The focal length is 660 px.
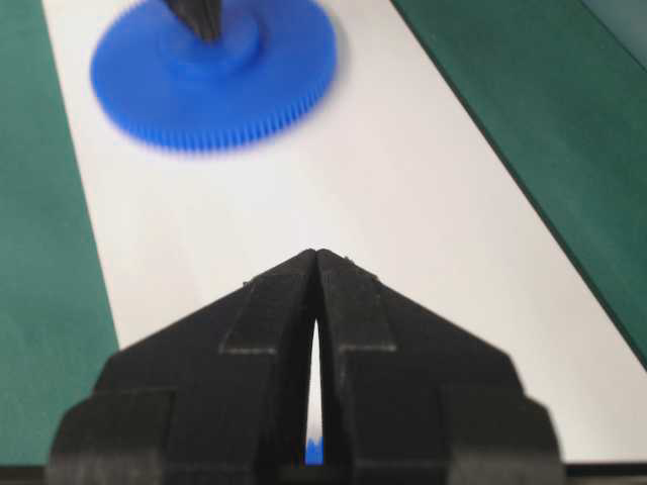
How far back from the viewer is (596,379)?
0.978ft

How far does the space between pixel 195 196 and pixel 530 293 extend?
195 millimetres

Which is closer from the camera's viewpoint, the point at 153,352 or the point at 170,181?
the point at 153,352

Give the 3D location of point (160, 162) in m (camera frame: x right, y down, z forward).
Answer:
(-0.098, -0.055, 0.404)

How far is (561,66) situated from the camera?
39.6 centimetres

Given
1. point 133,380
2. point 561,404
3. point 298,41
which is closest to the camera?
point 133,380

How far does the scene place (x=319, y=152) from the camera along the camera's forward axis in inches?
15.27

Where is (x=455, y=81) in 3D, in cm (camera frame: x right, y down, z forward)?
(8.4, -10.5, 40.4)

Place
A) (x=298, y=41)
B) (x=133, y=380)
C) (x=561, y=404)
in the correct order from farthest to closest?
(x=298, y=41) > (x=561, y=404) > (x=133, y=380)

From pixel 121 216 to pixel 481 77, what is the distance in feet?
0.760

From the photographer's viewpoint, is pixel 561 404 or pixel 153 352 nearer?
pixel 153 352

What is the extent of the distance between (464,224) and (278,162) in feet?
0.379

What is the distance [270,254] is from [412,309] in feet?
0.851

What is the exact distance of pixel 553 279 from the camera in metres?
0.326

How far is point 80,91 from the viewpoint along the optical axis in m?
0.446

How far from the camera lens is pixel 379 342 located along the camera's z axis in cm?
9.0

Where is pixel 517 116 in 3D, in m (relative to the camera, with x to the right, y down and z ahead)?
(0.115, -0.079, 0.381)

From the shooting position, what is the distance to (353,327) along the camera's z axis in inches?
3.72

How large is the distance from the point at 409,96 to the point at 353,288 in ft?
1.014

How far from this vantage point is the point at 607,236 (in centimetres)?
33.7

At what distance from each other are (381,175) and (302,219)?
0.052m

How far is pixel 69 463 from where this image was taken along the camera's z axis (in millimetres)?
67
